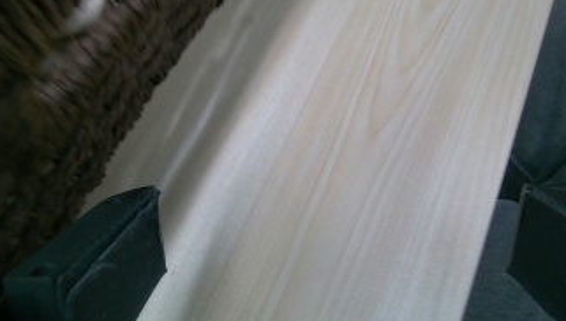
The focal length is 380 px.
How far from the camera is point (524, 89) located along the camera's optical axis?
0.683 feet

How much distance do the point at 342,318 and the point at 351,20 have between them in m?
0.147

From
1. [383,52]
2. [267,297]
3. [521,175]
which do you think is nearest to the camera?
[267,297]

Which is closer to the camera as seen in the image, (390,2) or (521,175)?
(390,2)

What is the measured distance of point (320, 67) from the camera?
190 millimetres

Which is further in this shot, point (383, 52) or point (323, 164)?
point (383, 52)

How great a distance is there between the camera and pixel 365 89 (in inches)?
7.50

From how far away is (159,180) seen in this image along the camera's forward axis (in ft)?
0.535

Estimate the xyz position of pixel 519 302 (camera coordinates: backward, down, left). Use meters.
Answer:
(-0.248, 0.096, -0.160)

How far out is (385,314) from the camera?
0.532ft

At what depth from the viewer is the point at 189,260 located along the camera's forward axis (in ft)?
0.510

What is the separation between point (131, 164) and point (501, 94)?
0.191 metres

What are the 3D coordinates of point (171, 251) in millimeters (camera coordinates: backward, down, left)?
(-156, 37, 45)

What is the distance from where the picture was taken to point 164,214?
159mm

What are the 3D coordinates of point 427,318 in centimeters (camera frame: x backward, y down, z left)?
(-16.5, 7.0, -6.4)

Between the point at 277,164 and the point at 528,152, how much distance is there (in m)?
0.270

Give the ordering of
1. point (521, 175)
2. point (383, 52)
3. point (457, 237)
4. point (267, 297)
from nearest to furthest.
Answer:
point (267, 297) < point (457, 237) < point (383, 52) < point (521, 175)

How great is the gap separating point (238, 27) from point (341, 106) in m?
0.063

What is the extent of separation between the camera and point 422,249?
0.173m

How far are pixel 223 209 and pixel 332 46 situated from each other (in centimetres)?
9.8

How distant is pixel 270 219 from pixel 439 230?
8.1 cm

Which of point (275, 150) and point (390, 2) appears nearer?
point (275, 150)

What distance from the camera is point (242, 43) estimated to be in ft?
0.614
